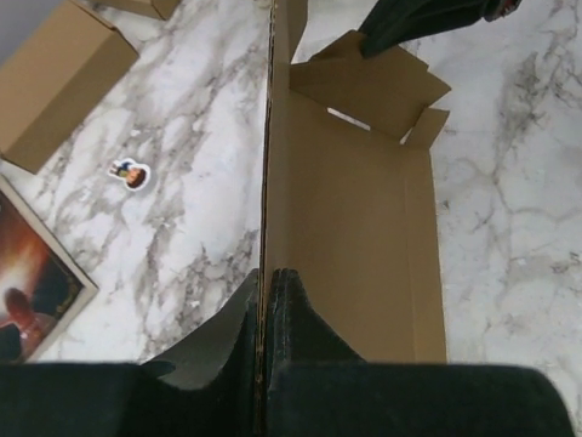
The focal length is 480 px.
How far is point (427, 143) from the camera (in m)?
0.400
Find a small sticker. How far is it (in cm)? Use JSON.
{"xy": [136, 175], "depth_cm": 48.5}
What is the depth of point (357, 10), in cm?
49.9
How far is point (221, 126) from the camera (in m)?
0.496
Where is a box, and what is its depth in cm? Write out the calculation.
Pixel: (52, 81)
Opposite edges: (14, 52), (85, 117)
Span in the image = sqrt((85 - 14)^2 + (117 - 52)^2) = 96 px
Actual span ≈ 10.3 cm
Depth = focal length * actual span / span in the image = 480 * 10.3 / 96 = 51.5 cm
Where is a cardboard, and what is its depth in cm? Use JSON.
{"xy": [348, 215], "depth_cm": 33.5}
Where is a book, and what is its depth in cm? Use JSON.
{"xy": [6, 288], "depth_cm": 48.7}
